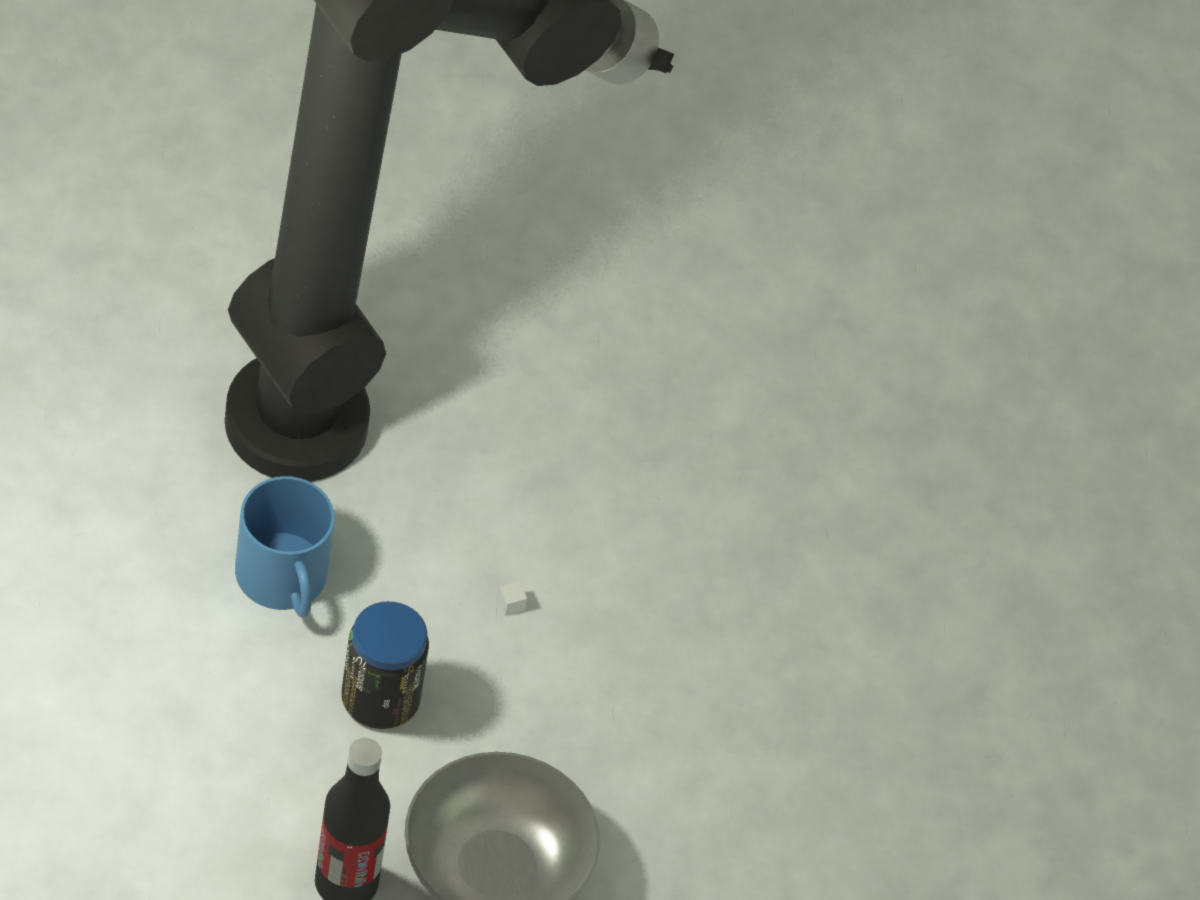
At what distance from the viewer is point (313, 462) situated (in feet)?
17.584

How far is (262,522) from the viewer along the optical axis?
5.319m

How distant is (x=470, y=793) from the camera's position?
5179 millimetres

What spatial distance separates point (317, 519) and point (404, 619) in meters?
0.186

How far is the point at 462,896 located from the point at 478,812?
92 millimetres

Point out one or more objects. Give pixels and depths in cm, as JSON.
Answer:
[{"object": "bowl", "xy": [501, 831], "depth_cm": 517.9}, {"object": "jar", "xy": [385, 665], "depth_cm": 514.0}]

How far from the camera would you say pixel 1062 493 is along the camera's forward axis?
5.480 meters

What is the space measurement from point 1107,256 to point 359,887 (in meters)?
1.116

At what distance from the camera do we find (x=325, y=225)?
5.097 meters

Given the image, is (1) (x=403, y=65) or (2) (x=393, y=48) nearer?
(2) (x=393, y=48)

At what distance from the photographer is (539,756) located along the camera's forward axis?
17.177 ft

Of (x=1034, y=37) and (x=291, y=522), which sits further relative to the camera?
(x=1034, y=37)

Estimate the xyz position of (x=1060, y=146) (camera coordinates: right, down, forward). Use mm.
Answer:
(481, -317, 5733)

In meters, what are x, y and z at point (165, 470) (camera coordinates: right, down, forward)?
(-0.425, 0.020, 5.375)

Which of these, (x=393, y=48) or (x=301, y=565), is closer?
(x=393, y=48)

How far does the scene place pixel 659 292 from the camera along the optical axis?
18.263 feet

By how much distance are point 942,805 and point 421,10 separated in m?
0.963

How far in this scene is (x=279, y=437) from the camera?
5370 mm
